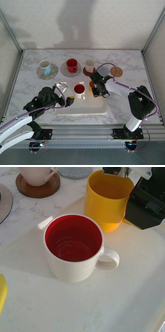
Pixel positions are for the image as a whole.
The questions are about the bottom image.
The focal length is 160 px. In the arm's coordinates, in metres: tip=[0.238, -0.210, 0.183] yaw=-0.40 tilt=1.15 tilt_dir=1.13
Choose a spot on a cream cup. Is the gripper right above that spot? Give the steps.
Cream cup: at (71, 269)
Spot straight below the gripper: (75, 321)
Gap right in the image ≈ -0.010 m
Gap up in the image ≈ 0.054 m
Image right, in the arm's axes = (cos(yaw), sin(yaw)) = (cos(-0.40), sin(-0.40)) = (0.921, -0.389)
Image up, in the arm's axes = (-sin(yaw), cos(yaw)) = (0.389, 0.921)
Move = gap right * image right + gap up * image up = -0.010 * (0.921, -0.389) + 0.054 * (0.389, 0.921) = (0.012, 0.054) m
Goal = tip + move = (0.238, -0.210) + (0.012, 0.054) = (0.250, -0.156) m
Distance to move = sqrt(0.012^2 + 0.054^2) = 0.055 m
Lined up (within 0.02 m)? 0.055 >= 0.02, so no
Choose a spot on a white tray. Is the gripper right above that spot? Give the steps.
White tray: at (146, 271)
Spot straight below the gripper: (75, 321)
Gap right in the image ≈ 0.124 m
Gap up in the image ≈ 0.083 m
Image right, in the arm's axes = (cos(yaw), sin(yaw)) = (cos(-0.40), sin(-0.40)) = (0.921, -0.389)
Image up, in the arm's axes = (-sin(yaw), cos(yaw)) = (0.389, 0.921)
Move = gap right * image right + gap up * image up = 0.124 * (0.921, -0.389) + 0.083 * (0.389, 0.921) = (0.146, 0.028) m
Goal = tip + move = (0.238, -0.210) + (0.146, 0.028) = (0.384, -0.182) m
Distance to move = sqrt(0.146^2 + 0.028^2) = 0.149 m
Lined up (within 0.02 m)? 0.149 >= 0.02, so no
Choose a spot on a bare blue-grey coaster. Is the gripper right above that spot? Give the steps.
Bare blue-grey coaster: at (75, 167)
Spot straight below the gripper: (75, 321)
Gap right in the image ≈ -0.019 m
Gap up in the image ≈ 0.384 m
Image right, in the arm's axes = (cos(yaw), sin(yaw)) = (cos(-0.40), sin(-0.40)) = (0.921, -0.389)
Image up, in the arm's axes = (-sin(yaw), cos(yaw)) = (0.389, 0.921)
Move = gap right * image right + gap up * image up = -0.019 * (0.921, -0.389) + 0.384 * (0.389, 0.921) = (0.132, 0.361) m
Goal = tip + move = (0.238, -0.210) + (0.132, 0.361) = (0.370, 0.151) m
Distance to move = sqrt(0.132^2 + 0.361^2) = 0.384 m
Lined up (within 0.02 m)? 0.384 >= 0.02, so no
